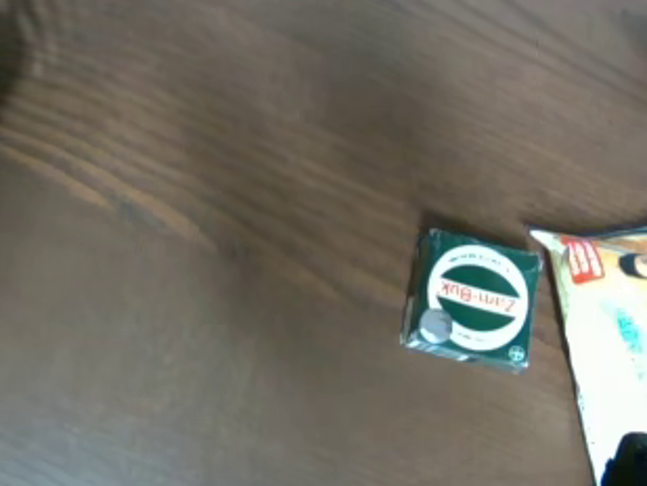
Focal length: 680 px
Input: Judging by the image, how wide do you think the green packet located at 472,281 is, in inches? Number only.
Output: 2.5
